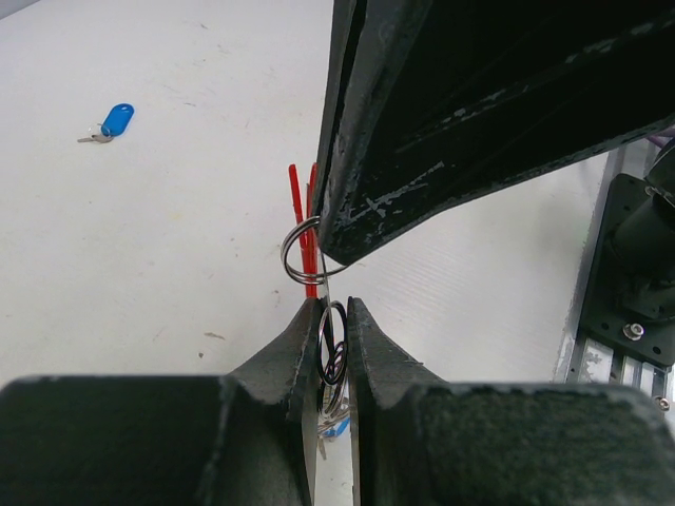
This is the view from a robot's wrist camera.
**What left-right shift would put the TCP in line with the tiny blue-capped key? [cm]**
left by 22.5cm

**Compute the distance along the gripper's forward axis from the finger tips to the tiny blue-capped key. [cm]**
27.3cm

